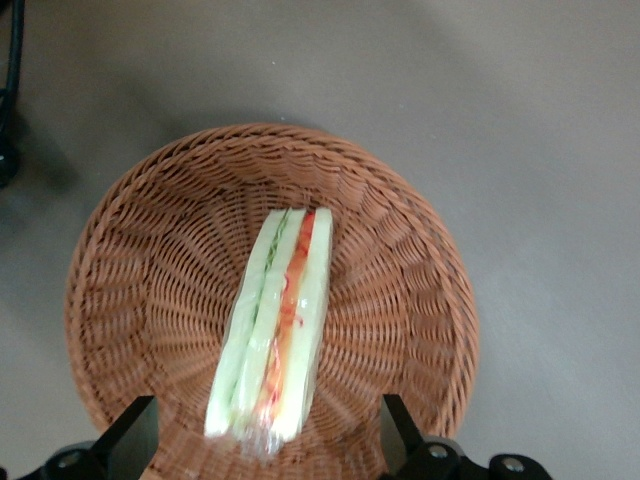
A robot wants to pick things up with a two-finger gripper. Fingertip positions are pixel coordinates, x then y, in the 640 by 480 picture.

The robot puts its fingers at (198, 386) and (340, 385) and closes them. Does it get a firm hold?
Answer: Yes

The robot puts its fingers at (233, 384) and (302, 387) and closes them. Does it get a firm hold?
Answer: No

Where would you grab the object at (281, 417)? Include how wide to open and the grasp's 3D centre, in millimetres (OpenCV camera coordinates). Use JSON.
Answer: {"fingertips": [[207, 354], [329, 368]], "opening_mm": 70, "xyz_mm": [-31, 65, 217]}

